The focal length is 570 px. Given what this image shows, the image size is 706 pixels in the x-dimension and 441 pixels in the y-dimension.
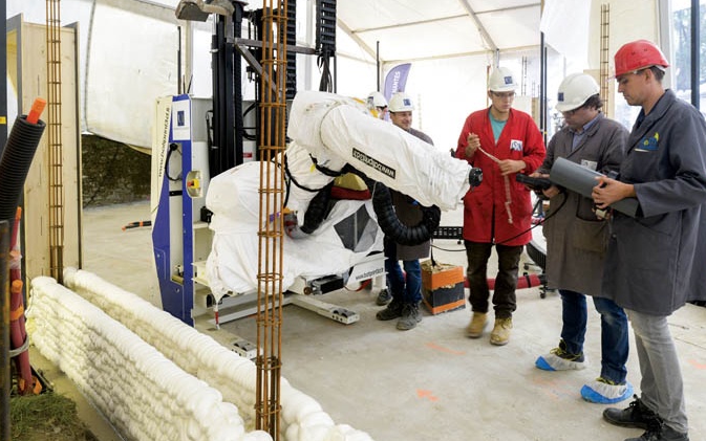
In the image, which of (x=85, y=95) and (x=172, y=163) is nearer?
(x=172, y=163)

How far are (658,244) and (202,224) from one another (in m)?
2.62

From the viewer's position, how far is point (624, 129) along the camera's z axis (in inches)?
107

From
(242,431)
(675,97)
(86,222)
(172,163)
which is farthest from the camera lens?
(86,222)

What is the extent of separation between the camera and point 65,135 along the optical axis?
12.6 ft

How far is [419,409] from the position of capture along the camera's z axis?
8.86 ft

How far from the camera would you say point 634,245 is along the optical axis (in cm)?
219

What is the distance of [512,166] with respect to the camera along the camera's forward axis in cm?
317

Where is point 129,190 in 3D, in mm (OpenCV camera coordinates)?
(-4176, -572, 10659)

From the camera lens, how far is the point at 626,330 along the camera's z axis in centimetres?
264

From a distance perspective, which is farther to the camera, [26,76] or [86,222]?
[86,222]

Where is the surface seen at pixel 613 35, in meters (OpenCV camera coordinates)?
(2.34, -1.67, 5.00)

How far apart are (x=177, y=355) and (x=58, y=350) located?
117 centimetres

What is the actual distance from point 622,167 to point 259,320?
159 centimetres

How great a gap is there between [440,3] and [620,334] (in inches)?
375

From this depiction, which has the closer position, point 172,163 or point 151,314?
point 151,314

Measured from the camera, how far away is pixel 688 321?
12.5 ft

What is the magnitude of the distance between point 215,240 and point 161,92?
797 centimetres

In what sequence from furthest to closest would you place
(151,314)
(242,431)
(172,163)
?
(172,163), (151,314), (242,431)

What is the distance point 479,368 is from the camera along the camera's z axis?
10.3 ft

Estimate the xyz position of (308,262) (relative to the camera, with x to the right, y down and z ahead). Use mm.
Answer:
(-246, 235, 3189)

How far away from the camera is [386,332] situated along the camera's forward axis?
3746 mm

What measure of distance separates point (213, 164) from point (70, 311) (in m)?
1.23
